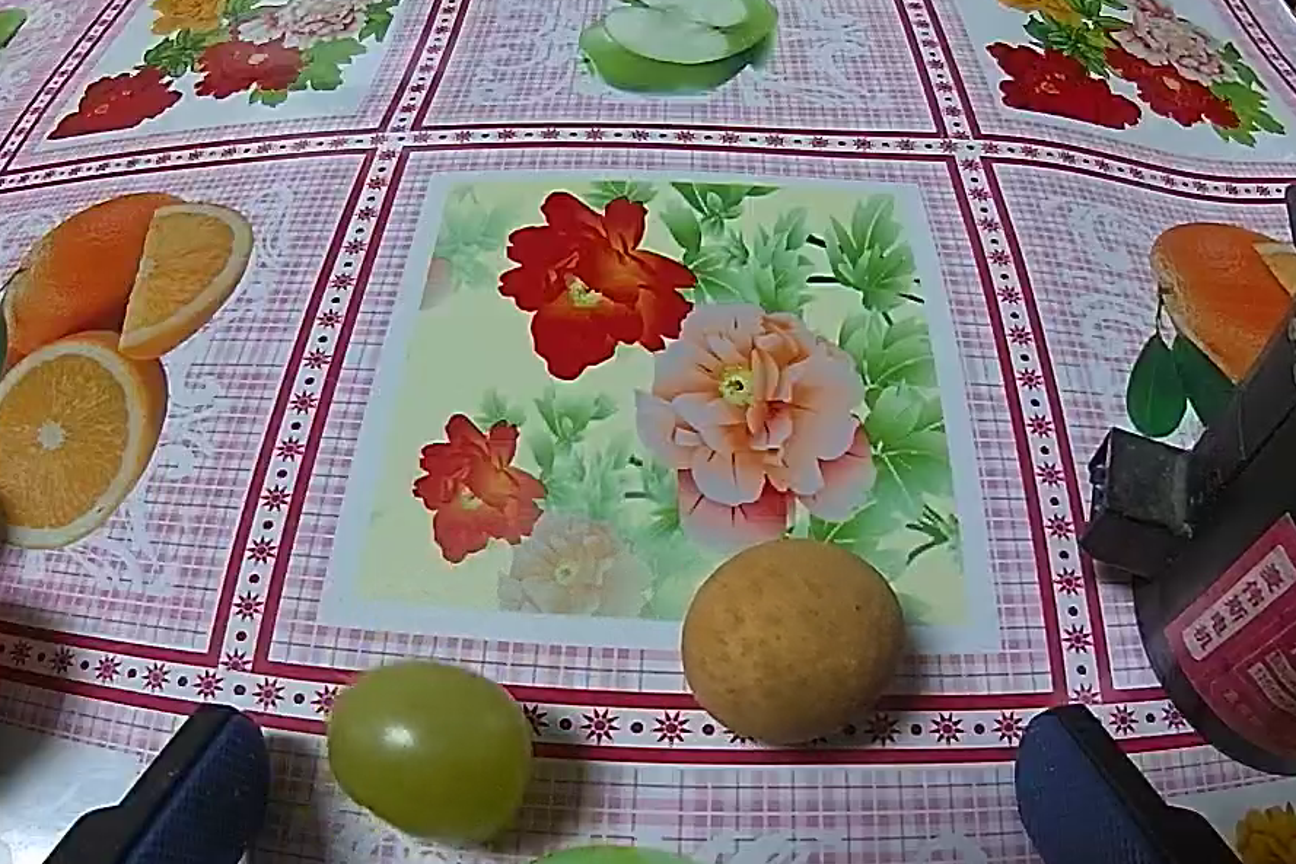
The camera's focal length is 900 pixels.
If the green grape at (433, 748) swapped spots with whatever lies at the centre of the frame, would the green grape at (433, 748) head left or right?
Right
In a horizontally flipped copy of this photo, is the green grape at (433, 748) to the left or right of the tan round fruit at (793, 643)?
Right
